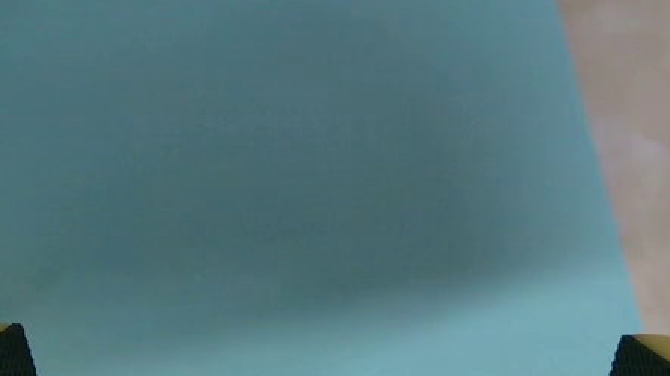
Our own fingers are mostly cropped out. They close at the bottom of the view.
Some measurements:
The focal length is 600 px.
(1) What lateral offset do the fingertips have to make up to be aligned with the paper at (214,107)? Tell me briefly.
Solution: 2.1 cm left, roughly.
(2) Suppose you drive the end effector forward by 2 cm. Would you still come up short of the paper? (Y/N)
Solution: Y
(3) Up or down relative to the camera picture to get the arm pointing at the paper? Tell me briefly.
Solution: Up, in the camera frame.
